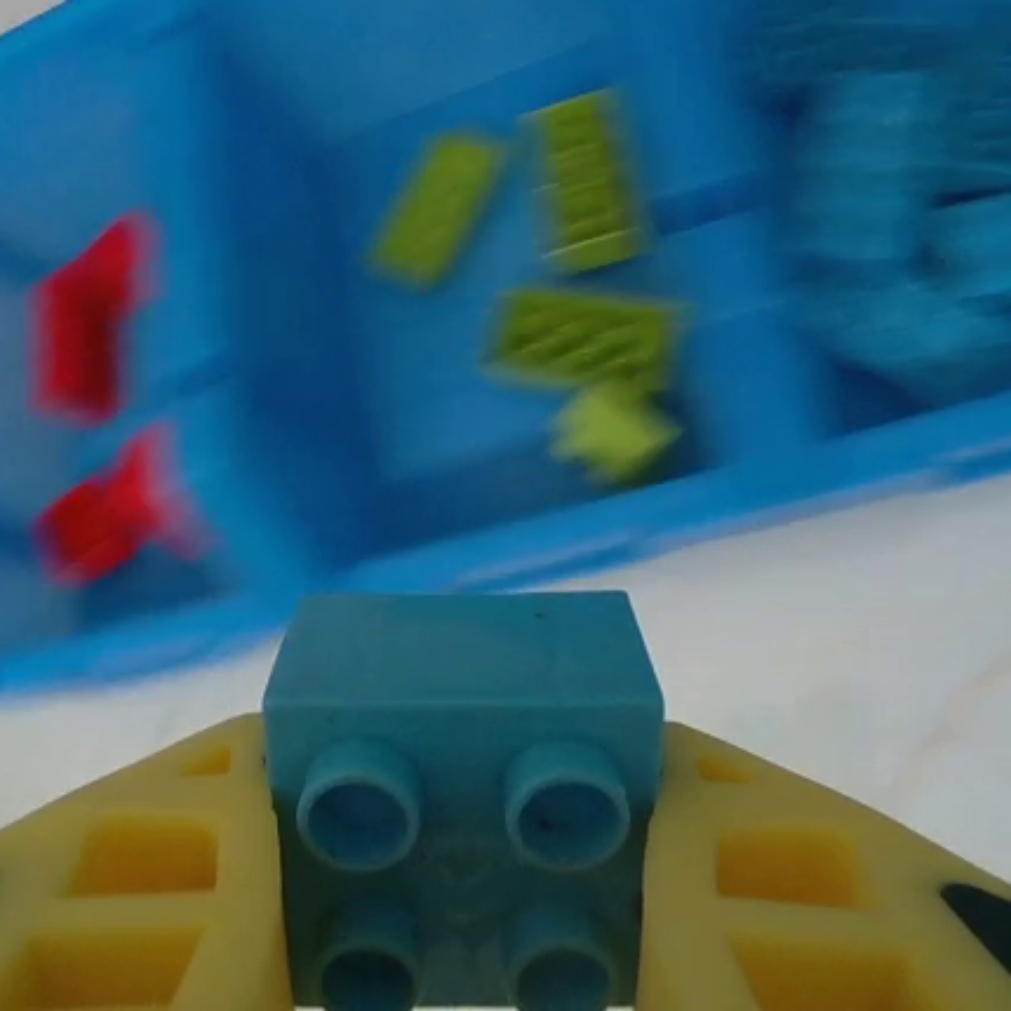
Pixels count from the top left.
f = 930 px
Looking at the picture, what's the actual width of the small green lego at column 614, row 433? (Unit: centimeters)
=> 3.2
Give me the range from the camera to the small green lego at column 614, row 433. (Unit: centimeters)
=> 30.2
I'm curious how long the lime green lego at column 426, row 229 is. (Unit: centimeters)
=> 6.7
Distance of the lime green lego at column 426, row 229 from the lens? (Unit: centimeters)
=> 37.3
